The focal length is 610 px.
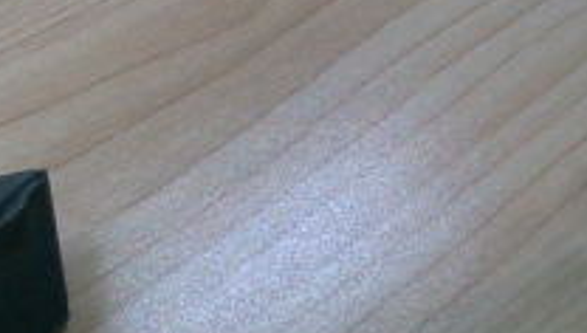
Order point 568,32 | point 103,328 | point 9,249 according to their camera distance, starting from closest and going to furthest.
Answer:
point 9,249
point 103,328
point 568,32

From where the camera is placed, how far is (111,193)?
105mm

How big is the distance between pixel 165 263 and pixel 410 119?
0.050 meters

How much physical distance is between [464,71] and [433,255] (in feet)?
0.124

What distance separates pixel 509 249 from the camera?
0.330ft

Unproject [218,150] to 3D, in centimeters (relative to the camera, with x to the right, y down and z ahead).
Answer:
(-1.3, -0.3, 10.9)

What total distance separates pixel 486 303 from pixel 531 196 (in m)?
0.022

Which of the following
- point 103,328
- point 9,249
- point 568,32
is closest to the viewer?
point 9,249

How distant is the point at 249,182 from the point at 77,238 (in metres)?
0.030

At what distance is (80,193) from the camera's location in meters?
0.105

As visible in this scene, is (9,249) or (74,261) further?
(74,261)

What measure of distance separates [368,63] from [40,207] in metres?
0.066

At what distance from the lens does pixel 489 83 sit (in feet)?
0.379

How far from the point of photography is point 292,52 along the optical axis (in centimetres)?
11.9

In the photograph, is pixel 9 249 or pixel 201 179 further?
pixel 201 179

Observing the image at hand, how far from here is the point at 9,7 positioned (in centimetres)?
12.3

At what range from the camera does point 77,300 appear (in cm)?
9.6

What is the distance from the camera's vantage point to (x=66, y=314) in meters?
0.094

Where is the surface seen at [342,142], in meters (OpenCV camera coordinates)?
(0.009, -0.004, 0.110)

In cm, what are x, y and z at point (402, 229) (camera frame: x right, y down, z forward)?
(1.8, 1.1, 10.2)

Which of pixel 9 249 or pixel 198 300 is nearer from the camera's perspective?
pixel 9 249

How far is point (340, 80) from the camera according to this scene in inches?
4.55

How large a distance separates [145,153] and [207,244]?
2.1cm
